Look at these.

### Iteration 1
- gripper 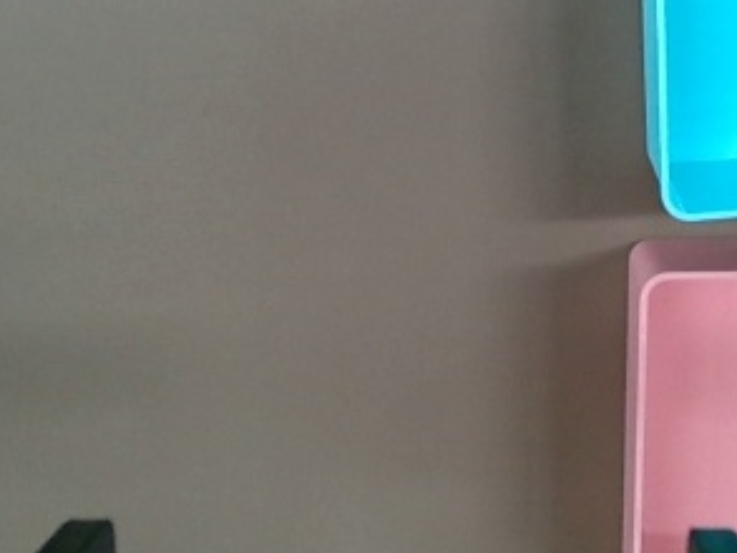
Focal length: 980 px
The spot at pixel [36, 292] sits 64.1 cm from the camera.
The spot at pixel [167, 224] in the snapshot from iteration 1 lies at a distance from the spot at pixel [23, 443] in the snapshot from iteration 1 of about 18.1 cm.
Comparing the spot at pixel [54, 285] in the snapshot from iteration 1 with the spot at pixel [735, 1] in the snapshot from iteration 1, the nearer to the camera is the spot at pixel [735, 1] in the snapshot from iteration 1.

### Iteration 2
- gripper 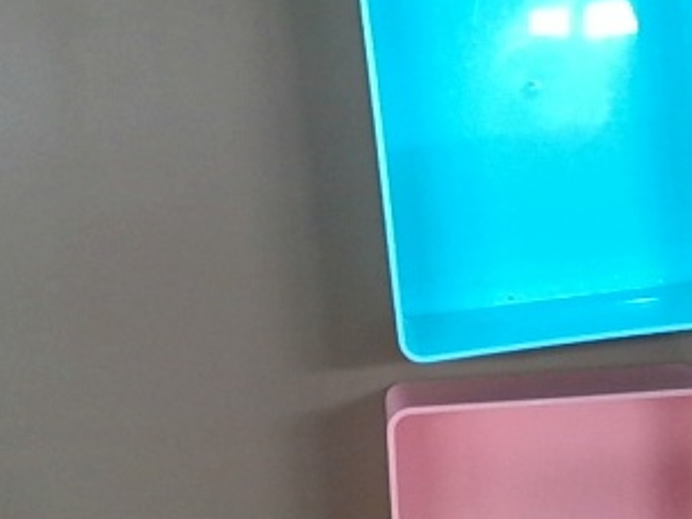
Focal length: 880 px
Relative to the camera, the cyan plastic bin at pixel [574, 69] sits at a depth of 62.8 cm.
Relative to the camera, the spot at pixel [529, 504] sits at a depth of 65.4 cm.
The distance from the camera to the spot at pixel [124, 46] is 60.5 cm.
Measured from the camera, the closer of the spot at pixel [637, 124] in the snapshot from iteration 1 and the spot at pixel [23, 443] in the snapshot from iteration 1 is the spot at pixel [637, 124] in the snapshot from iteration 1.

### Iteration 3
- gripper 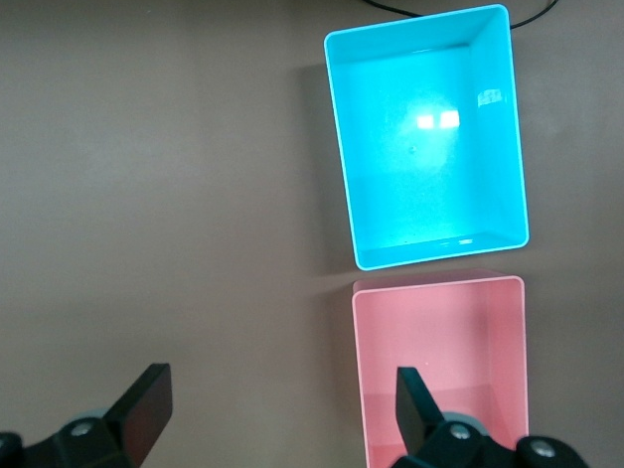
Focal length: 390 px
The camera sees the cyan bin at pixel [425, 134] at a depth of 61.0 cm.
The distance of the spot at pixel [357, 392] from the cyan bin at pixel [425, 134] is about 44.6 cm.

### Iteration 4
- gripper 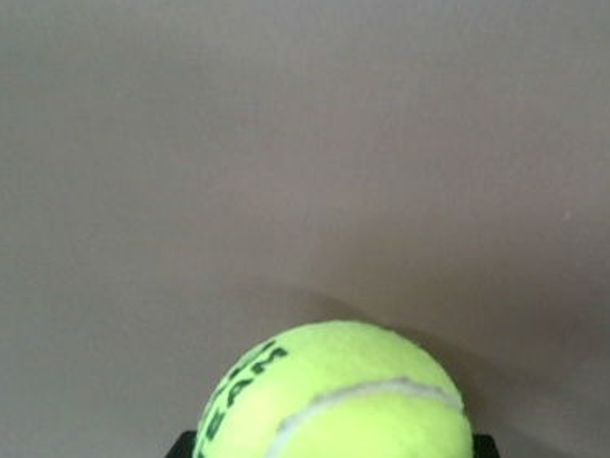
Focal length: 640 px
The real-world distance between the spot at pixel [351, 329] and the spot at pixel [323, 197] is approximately 3.6 cm.

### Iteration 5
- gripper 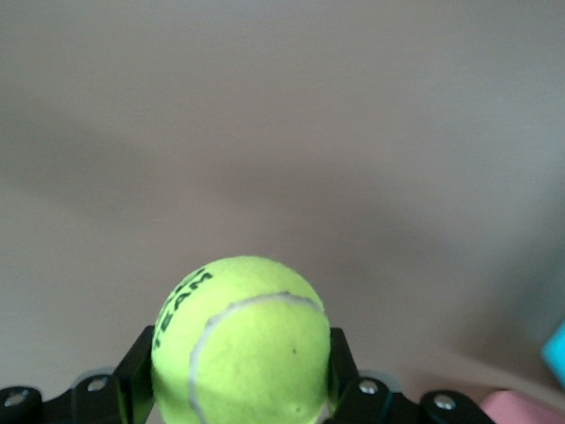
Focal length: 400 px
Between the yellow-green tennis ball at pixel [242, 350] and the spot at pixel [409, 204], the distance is 23.0 cm.
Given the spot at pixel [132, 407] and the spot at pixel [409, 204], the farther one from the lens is the spot at pixel [409, 204].
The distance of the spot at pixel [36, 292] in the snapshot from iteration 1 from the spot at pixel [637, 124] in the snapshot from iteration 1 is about 39.0 cm.

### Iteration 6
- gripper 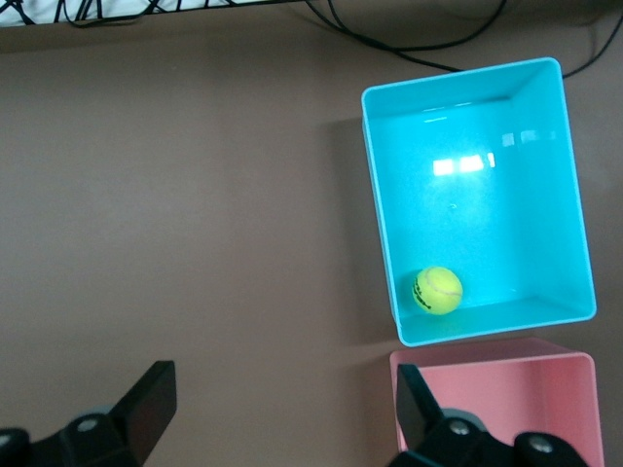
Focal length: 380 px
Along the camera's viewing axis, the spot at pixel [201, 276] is 56.7 cm out.
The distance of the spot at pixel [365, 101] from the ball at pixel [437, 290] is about 26.3 cm.
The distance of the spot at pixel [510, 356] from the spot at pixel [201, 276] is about 43.9 cm.
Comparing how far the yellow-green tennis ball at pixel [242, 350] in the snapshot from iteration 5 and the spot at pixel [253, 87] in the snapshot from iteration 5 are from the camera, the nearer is the yellow-green tennis ball at pixel [242, 350] in the snapshot from iteration 5.
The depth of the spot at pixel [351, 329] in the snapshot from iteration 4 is 14.2 cm.
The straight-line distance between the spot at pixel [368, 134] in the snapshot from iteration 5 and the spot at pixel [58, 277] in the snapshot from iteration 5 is 27.2 cm.
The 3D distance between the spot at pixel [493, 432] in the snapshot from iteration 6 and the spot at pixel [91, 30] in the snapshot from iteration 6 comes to 85.6 cm.
